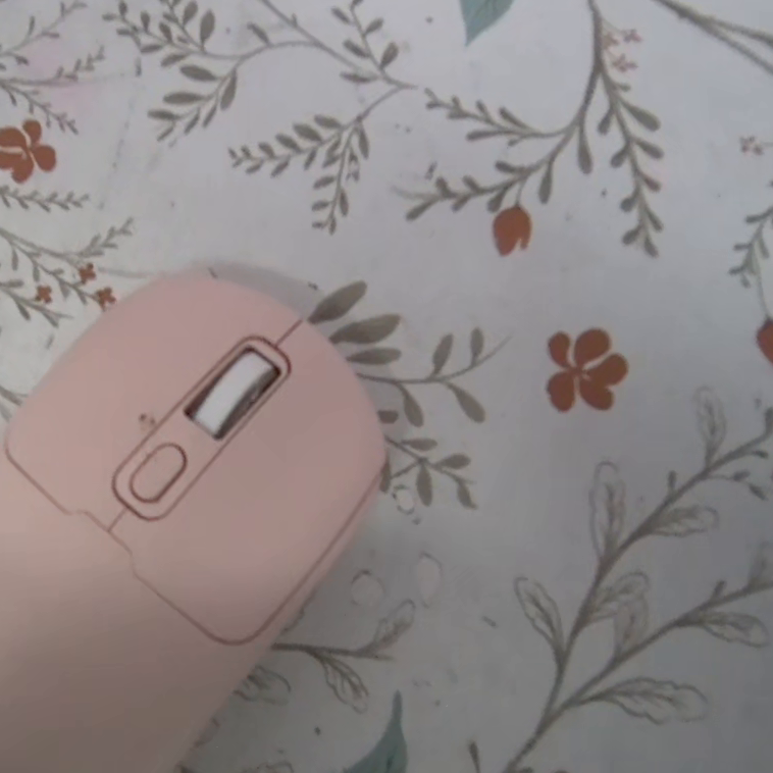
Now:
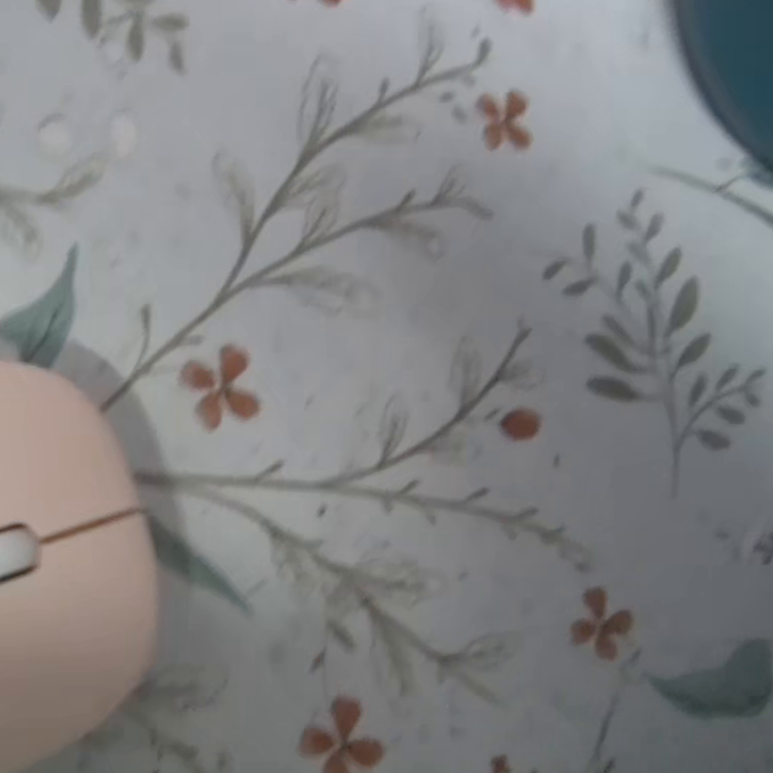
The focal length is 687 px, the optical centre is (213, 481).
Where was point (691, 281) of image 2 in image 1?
out of view
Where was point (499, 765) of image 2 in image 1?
out of view
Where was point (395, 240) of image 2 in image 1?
[713, 636]
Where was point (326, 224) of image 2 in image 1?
[638, 632]
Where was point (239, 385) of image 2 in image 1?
out of view
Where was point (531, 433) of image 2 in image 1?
out of view
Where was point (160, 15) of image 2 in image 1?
[444, 459]
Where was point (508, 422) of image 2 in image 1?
out of view
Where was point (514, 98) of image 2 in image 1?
out of view
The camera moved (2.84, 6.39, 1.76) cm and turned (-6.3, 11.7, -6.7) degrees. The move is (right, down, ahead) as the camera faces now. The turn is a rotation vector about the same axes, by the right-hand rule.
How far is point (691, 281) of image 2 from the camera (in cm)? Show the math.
Same point in image 1: out of view, so can't triangulate
Estimated depth ≈ 14.0 cm
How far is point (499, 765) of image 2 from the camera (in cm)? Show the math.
Same point in image 1: out of view, so can't triangulate
Estimated depth ≈ 12.6 cm
